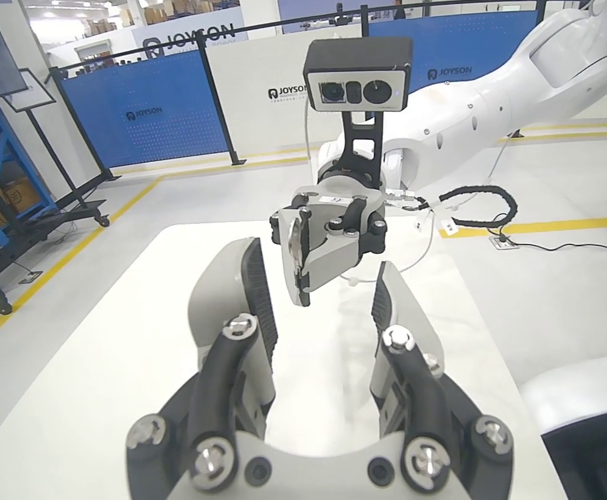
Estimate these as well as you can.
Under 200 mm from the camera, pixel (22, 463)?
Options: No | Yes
No
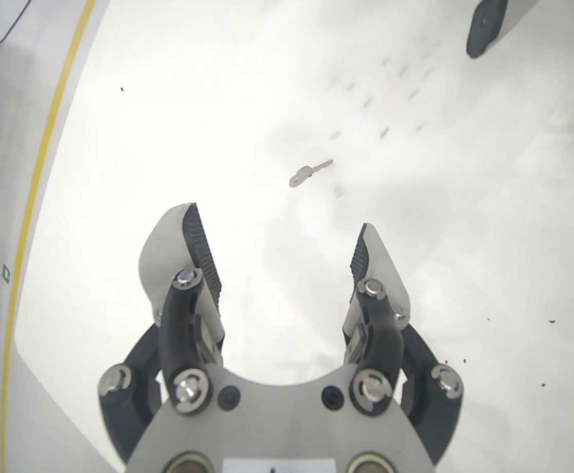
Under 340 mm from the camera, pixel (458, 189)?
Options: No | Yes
Yes
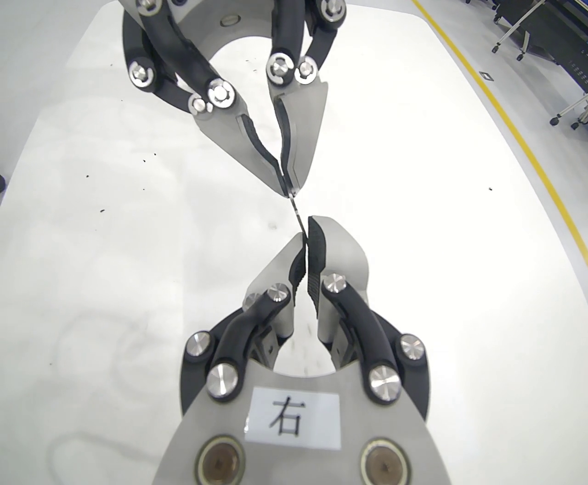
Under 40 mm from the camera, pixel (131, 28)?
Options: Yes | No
No
